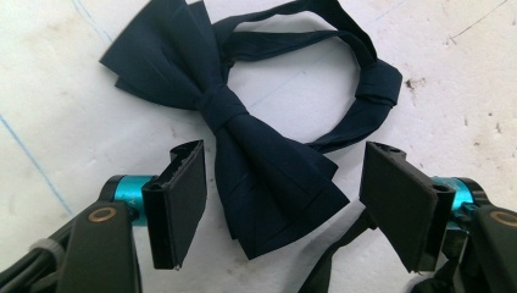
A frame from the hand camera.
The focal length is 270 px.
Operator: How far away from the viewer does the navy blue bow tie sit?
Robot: 104 millimetres.
